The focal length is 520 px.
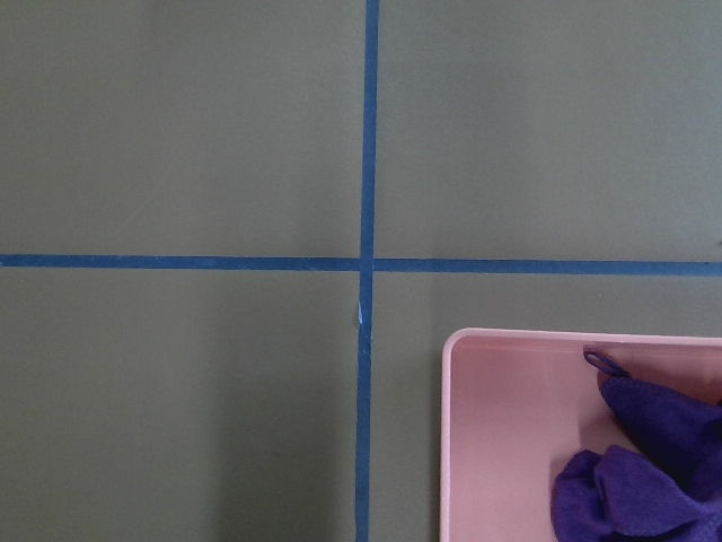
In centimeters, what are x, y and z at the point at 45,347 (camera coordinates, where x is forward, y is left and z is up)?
(39.8, 24.2, -6.0)

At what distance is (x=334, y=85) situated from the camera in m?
0.412

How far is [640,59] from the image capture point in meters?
0.401

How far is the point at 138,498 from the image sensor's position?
14.94 inches

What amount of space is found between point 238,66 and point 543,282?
0.956 ft

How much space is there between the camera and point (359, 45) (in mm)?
415

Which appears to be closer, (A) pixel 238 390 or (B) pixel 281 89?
(A) pixel 238 390

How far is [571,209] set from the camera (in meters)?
0.389

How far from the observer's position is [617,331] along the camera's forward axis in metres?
0.377

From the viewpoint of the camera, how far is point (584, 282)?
382 mm

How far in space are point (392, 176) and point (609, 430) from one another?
0.241 metres

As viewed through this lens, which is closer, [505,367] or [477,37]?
[505,367]

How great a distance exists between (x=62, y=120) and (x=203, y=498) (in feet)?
1.037

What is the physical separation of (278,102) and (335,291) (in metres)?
0.157

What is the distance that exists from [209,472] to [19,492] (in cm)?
14.4

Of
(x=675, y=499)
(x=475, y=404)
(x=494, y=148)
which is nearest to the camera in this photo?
(x=675, y=499)

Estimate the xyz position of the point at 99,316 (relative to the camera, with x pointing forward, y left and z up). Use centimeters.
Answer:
(39.8, 20.1, -3.6)

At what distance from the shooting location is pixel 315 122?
1.341 feet

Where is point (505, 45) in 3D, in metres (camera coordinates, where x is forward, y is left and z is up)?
(0.408, -0.112, 0.175)

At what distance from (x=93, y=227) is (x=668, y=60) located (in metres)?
0.464

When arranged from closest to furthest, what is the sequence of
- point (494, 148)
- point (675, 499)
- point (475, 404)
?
point (675, 499) < point (475, 404) < point (494, 148)

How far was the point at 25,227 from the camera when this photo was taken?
1.348 ft

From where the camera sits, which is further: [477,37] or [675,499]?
[477,37]
